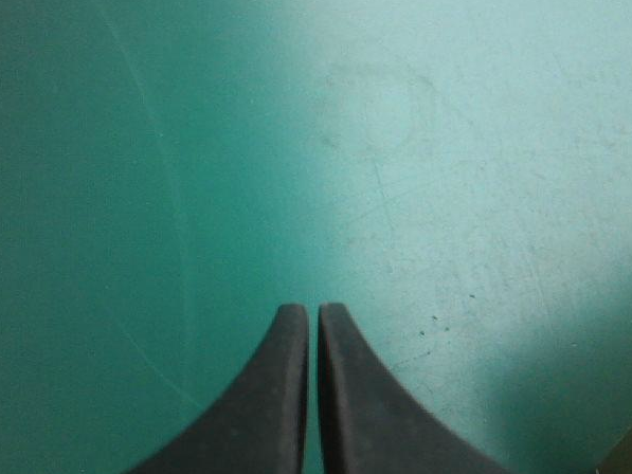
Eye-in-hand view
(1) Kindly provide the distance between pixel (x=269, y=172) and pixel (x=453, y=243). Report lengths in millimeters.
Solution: 144 mm
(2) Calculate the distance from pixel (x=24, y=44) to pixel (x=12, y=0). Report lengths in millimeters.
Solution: 50 mm
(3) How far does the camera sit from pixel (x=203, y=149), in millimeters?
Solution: 403 mm
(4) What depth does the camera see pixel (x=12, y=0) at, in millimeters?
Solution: 454 mm
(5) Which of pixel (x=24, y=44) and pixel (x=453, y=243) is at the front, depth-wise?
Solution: pixel (x=453, y=243)
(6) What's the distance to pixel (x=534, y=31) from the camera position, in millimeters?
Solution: 396 mm
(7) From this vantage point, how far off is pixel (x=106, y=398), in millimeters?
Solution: 368 mm
